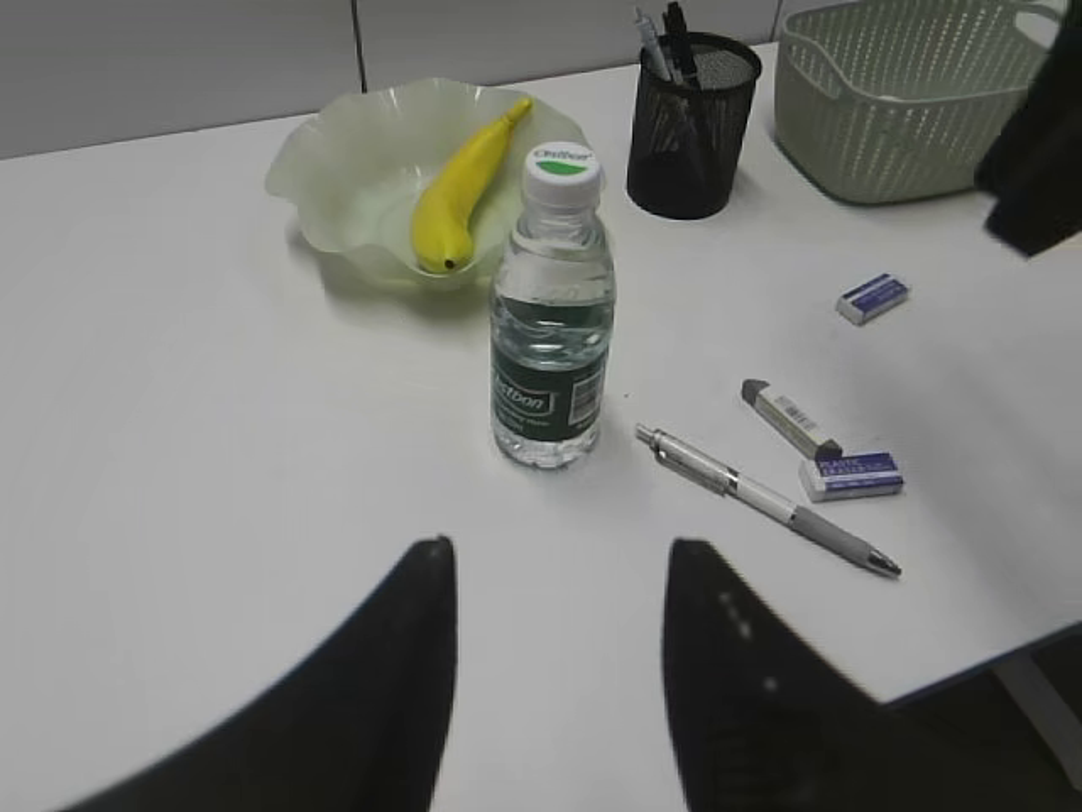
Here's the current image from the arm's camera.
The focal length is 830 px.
Question: From this photo, how wide is the bottle at (553, 312) in centimetres? Roughly is fine.
Answer: 5

Question: What's the range from the camera to the bottle at (553, 312) in centimetres? Roughly is fine.
Answer: 36

Question: camera to the plate at (347, 178) distance pls
I need it in centimetres. Roughly is fine.
Answer: 58

